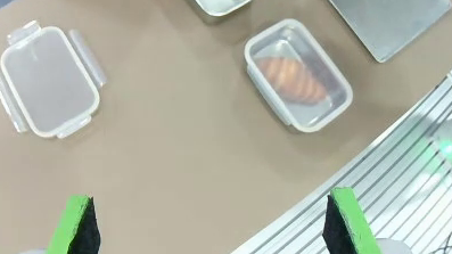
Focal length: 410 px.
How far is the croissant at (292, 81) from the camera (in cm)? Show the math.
Physical span ≈ 11.3 cm
Edges: (272, 57), (312, 104)
Span in the image = sqrt((312 - 272)^2 + (104 - 57)^2) = 62 px
Depth = focal length * physical span / span in the image = 410 * 11.3 / 62 = 74.7 cm
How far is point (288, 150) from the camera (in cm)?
70.7
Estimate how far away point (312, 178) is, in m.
0.696
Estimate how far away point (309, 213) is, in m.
0.813
